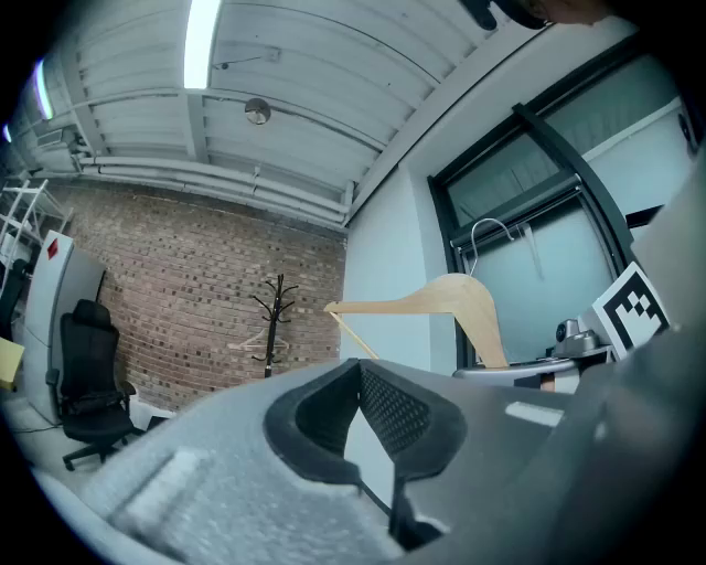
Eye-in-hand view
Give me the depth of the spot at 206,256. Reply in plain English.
I'd say 1.24 meters.

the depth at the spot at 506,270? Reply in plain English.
0.75 meters or so.

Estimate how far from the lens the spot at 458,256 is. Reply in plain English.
I'd estimate 0.97 meters.

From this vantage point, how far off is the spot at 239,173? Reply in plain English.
I'd say 1.14 meters.

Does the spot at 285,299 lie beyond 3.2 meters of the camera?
no

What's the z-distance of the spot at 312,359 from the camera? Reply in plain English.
1.47 meters from the camera.

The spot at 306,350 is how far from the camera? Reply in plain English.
It's about 1.47 meters away.

